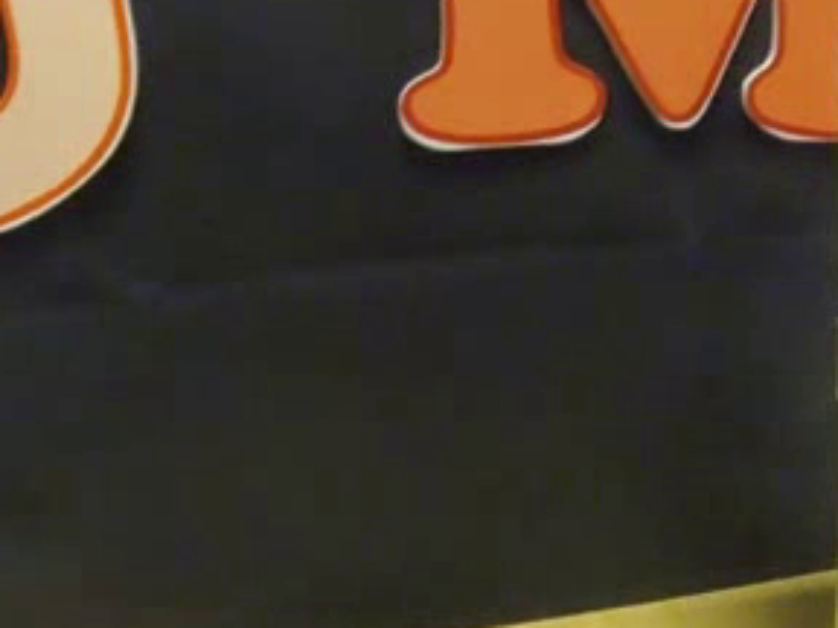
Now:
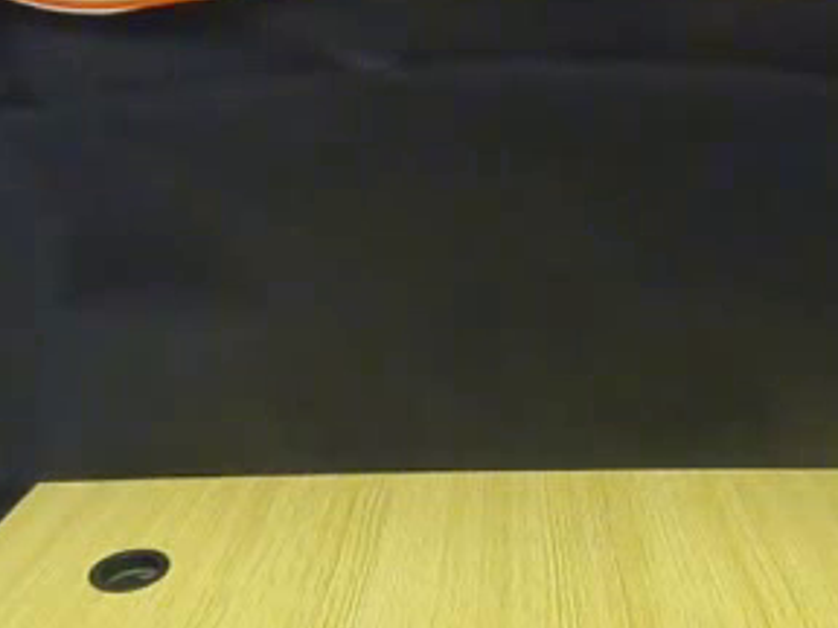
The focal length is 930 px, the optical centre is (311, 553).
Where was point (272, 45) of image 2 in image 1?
[47, 275]
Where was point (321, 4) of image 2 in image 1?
[90, 232]
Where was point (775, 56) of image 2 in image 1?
[521, 238]
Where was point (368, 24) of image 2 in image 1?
[137, 248]
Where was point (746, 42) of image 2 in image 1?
[492, 228]
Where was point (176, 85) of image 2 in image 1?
out of view
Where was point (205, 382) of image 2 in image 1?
[19, 599]
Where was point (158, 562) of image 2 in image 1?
out of view
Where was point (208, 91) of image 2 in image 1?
out of view
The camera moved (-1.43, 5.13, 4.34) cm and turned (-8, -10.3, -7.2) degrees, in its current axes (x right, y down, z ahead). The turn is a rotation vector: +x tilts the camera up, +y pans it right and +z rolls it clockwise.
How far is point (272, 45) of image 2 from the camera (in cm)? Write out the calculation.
Same point in image 1: (47, 275)
Lens distortion: too large to triangulate
Depth by eye: about 40.6 cm
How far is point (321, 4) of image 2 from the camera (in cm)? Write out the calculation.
Same point in image 1: (90, 232)
Lens distortion: too large to triangulate
Depth by eye: about 38.9 cm
